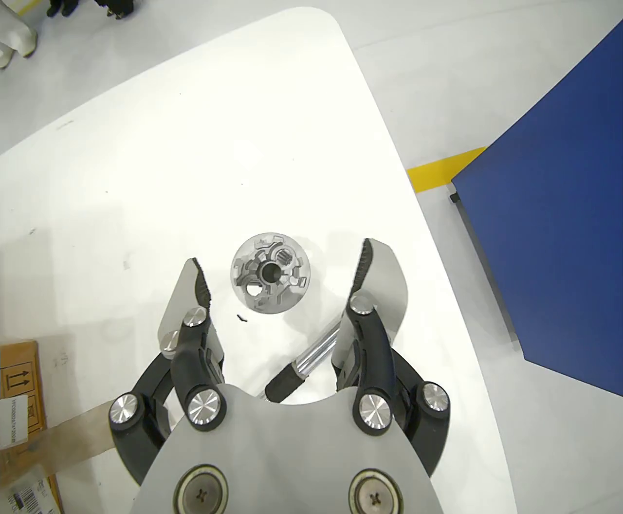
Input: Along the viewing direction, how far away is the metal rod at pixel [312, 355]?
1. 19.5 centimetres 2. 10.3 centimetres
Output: 1.
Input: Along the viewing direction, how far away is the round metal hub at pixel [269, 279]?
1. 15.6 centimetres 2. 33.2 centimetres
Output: 1.
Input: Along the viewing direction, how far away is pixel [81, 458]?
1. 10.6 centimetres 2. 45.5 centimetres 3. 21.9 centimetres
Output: 3.
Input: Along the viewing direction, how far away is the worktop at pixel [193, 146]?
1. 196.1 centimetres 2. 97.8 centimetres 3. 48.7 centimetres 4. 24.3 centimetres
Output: 4.
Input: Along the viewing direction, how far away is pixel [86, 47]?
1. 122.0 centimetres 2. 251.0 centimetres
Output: 1.
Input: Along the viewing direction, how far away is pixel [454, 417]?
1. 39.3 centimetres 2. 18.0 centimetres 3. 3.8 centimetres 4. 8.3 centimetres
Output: 2.
